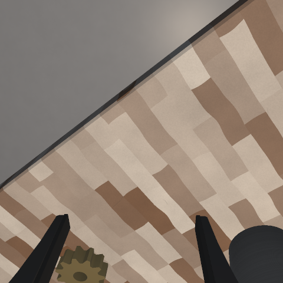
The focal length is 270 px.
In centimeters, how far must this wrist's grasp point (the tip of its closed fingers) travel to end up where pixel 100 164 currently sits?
9.9

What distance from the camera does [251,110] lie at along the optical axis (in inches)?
7.28

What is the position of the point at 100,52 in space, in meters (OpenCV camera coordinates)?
(-0.164, -0.356, 1.087)

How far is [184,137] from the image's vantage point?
0.648 feet

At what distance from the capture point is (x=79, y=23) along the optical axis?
3.430ft

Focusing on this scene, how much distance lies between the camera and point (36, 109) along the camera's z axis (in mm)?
1216

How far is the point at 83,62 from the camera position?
1.108 metres

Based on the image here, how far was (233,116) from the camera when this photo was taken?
0.188 metres

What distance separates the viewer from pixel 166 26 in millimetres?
1025

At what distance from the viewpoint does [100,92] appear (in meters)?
1.159

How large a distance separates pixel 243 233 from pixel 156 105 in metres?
0.135

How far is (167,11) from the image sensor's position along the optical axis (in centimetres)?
100.2

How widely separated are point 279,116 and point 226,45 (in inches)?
2.50

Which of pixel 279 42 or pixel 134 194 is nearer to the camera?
pixel 279 42

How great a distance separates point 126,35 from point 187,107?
3.118 ft

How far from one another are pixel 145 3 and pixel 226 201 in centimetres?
95.8

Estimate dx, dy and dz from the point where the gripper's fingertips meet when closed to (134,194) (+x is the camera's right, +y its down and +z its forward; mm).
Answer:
(-2, 8, 103)

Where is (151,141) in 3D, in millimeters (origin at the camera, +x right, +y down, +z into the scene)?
(7, 0, 201)

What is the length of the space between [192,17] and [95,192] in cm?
95.7

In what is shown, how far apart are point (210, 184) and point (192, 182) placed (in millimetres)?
14

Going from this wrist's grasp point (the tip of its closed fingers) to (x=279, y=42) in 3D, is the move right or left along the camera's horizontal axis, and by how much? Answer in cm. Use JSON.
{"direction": "right", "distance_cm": 8.9}

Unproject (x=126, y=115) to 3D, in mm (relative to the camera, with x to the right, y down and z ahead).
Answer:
(-11, -18, 194)
